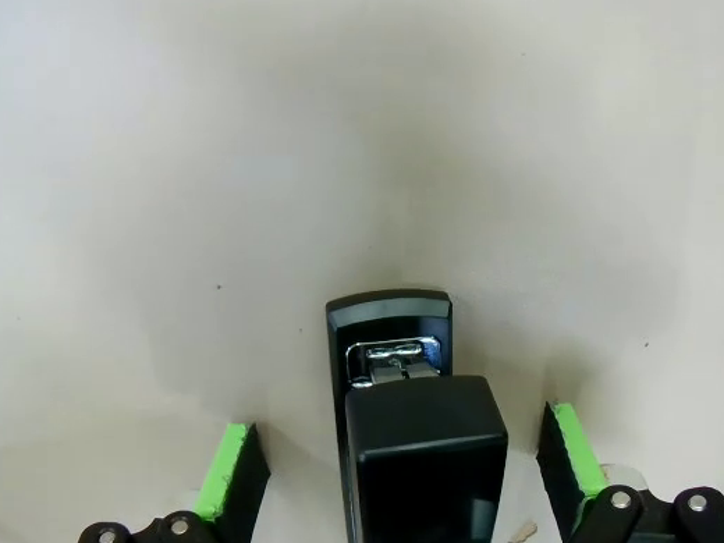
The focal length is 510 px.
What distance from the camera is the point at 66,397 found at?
0.153m

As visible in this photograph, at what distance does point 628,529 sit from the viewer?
0.081m

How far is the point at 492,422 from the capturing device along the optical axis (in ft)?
0.288

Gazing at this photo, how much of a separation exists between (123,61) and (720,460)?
25.0 cm

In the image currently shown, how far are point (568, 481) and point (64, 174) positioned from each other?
6.51 inches

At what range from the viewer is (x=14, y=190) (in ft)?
0.448

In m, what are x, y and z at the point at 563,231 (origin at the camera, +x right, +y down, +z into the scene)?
(0.057, -0.011, 0.135)

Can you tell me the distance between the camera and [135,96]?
0.425 ft

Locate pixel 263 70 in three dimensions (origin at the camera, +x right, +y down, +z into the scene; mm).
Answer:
(-27, -54, 128)

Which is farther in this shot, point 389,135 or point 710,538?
point 389,135

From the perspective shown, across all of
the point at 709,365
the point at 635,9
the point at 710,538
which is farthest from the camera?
the point at 709,365

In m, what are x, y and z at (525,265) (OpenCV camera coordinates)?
(0.046, -0.002, 0.137)

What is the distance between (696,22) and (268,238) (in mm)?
148

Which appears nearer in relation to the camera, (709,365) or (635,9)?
(635,9)

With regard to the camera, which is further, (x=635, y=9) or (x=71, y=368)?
(x=71, y=368)

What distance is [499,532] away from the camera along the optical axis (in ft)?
0.519

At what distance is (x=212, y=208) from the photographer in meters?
0.136

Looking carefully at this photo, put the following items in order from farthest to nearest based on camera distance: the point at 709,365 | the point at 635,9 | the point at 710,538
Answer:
1. the point at 709,365
2. the point at 635,9
3. the point at 710,538

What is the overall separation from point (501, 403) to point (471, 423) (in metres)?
0.063

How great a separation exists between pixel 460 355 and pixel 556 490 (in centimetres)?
4.8

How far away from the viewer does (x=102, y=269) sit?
14.2 cm

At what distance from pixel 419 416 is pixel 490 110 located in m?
0.083

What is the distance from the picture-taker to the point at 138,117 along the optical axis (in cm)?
13.1
